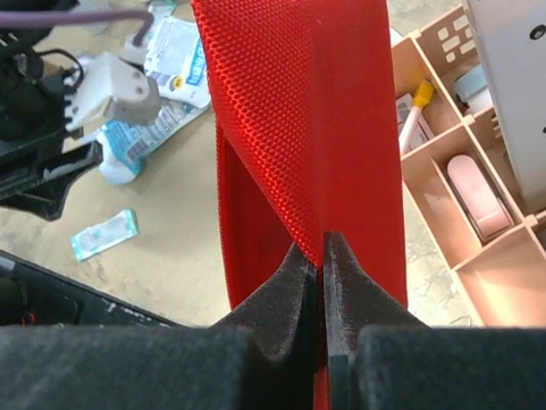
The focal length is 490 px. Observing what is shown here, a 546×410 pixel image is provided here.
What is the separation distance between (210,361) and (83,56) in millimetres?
659

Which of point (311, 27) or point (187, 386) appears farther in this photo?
point (311, 27)

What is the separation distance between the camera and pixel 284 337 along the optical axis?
7.4 centimetres

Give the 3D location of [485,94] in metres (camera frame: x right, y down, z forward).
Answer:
(0.169, -0.088, 0.375)

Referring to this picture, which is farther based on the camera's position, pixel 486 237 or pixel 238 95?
pixel 486 237

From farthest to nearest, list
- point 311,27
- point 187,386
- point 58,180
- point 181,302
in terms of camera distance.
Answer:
point 181,302
point 58,180
point 311,27
point 187,386

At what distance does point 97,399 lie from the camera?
1.31 inches

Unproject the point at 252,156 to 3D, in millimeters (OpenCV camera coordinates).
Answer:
(-4, -10, 106)

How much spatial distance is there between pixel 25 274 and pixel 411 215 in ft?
1.54

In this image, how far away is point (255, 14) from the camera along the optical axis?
0.338ft

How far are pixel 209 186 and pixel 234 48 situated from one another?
1.414 ft

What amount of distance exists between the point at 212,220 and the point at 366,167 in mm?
380

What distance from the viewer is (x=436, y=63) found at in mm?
399

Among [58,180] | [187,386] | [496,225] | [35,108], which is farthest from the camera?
[58,180]

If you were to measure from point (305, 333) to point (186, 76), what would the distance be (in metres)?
0.50

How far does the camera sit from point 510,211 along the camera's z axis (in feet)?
1.15

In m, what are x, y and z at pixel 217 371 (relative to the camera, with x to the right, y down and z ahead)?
(-0.004, 0.011, 0.034)

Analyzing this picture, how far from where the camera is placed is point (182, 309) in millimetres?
517

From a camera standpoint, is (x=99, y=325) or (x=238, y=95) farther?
(x=99, y=325)

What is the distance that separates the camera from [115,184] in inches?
22.68

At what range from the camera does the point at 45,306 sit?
1.958 feet

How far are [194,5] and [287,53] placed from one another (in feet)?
0.07

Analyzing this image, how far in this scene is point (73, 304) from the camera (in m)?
0.58
